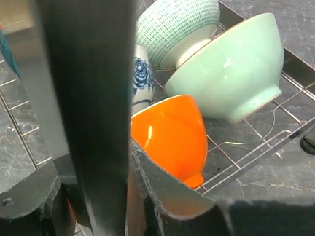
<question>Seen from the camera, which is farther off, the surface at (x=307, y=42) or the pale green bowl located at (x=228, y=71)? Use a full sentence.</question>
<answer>Of the surface at (x=307, y=42) and the pale green bowl located at (x=228, y=71), the more remote from the camera is the surface at (x=307, y=42).</answer>
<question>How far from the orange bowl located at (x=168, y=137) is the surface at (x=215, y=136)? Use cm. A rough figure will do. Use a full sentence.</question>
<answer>Between the surface at (x=215, y=136) and the orange bowl located at (x=168, y=137), the distance is 18 cm.</answer>
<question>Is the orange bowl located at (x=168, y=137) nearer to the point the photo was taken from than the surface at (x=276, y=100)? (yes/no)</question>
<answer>yes</answer>
